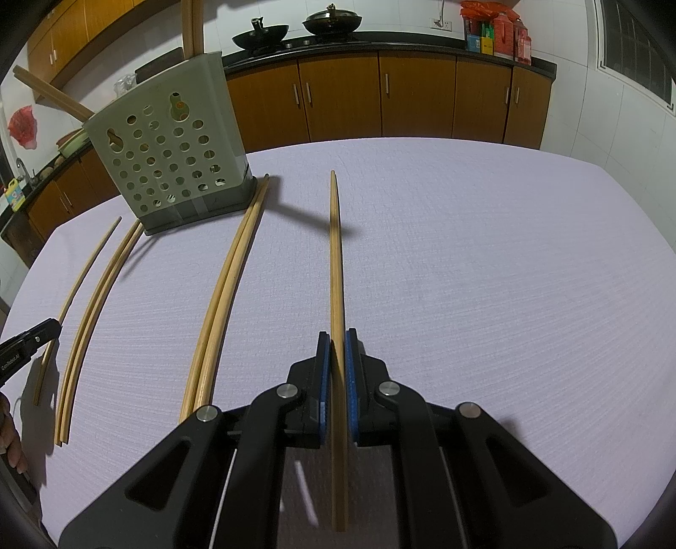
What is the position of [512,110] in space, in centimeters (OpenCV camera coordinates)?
(104.5, -98.3, 106.5)

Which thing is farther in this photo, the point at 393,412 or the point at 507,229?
the point at 507,229

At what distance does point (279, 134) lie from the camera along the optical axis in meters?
1.165

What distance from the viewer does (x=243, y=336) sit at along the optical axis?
140mm

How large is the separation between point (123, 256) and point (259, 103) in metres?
1.166

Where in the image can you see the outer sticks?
(83, 326)

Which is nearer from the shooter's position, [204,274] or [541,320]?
[541,320]

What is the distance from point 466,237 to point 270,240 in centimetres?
14.7

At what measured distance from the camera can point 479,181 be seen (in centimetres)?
22.5

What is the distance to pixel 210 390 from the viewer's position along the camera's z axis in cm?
11.9

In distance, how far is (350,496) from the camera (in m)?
0.083

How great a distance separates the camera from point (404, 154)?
26.7 cm

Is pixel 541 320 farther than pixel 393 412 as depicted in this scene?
Yes

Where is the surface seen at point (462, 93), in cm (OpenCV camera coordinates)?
(66.1, -96.7, 102.8)

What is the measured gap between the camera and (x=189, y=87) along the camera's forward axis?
0.419ft

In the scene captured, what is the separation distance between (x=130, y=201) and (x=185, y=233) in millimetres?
75

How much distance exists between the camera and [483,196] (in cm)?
20.8

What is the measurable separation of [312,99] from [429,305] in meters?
1.263
